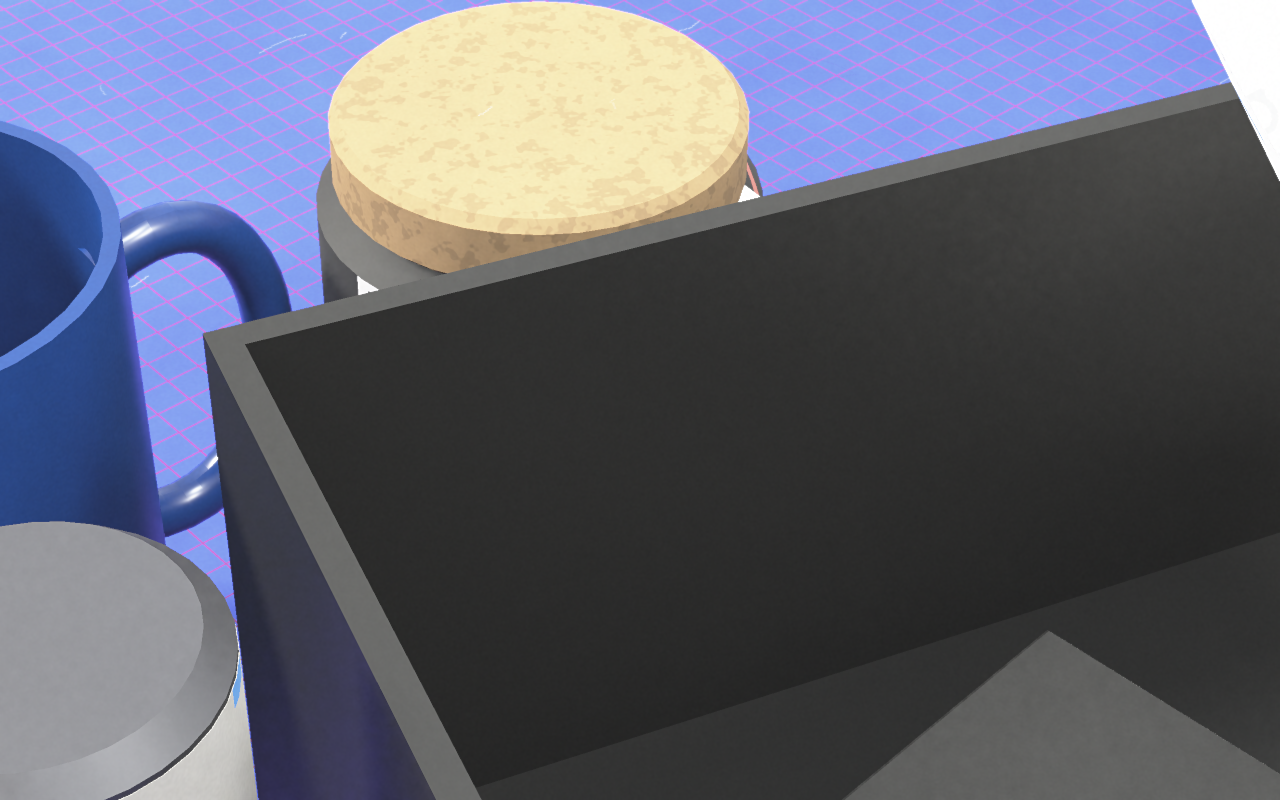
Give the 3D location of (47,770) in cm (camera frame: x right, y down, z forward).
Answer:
(-7.1, 4.4, 29.7)

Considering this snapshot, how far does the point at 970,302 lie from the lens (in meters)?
0.446

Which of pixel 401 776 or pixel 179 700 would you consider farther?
pixel 401 776

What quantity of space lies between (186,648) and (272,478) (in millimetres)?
53

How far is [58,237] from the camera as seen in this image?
0.453 metres

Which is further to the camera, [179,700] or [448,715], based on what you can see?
[448,715]

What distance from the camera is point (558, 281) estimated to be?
402 mm

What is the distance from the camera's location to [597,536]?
1.449 feet

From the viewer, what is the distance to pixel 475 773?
1.530ft

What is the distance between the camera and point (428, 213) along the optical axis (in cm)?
43.7

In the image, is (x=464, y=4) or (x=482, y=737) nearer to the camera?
(x=482, y=737)

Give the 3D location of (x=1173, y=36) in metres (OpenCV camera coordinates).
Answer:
(0.149, -0.101, 0.692)

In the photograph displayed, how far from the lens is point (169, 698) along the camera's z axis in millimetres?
306

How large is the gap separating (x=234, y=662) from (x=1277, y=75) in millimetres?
148

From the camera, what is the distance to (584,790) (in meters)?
0.469

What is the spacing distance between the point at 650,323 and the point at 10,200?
12.6 cm

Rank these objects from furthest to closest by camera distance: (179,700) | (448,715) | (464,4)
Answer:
(464,4) > (448,715) > (179,700)

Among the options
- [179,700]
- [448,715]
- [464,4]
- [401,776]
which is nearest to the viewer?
[179,700]

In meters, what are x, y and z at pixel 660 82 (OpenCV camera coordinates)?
(0.004, -0.060, 0.469)

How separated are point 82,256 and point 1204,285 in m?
0.209

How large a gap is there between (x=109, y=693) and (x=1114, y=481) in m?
0.248

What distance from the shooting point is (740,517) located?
45.4 centimetres

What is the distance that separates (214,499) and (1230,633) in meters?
0.207
